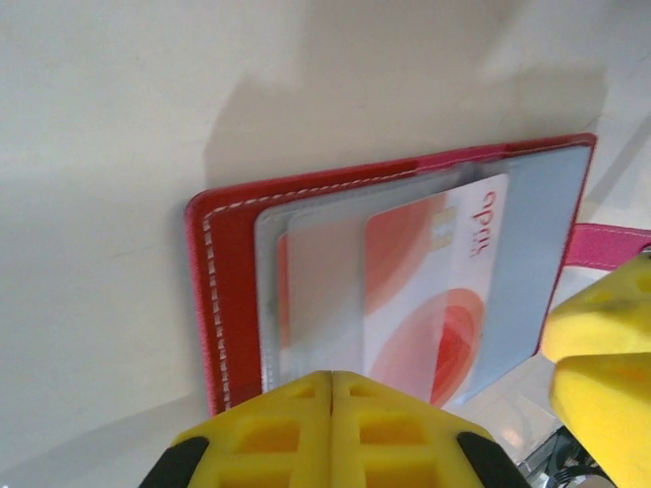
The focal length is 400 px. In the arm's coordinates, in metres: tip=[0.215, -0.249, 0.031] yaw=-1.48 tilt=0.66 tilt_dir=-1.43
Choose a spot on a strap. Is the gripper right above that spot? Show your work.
Strap: at (597, 246)
Going straight down, the gripper lands at: (316, 377)
Error right in the picture ~ 0.144 m
Error up in the picture ~ -0.003 m
Picture right, in the arm's axes = (cos(yaw), sin(yaw)) = (cos(-1.48), sin(-1.48)) = (0.091, -0.996)
Picture up, in the arm's axes = (-sin(yaw), cos(yaw)) = (0.996, 0.091)
Move = error right * picture right + error up * picture up = 0.144 * (0.091, -0.996) + (-0.003) * (0.996, 0.091) = (0.010, -0.144) m
Goal = tip + move = (0.215, -0.249) + (0.010, -0.144) = (0.225, -0.393) m
Distance to move = sqrt(0.010**2 + (-0.144)**2) = 0.144 m
Lined up (within 0.02 m)? 0.144 >= 0.02, so no
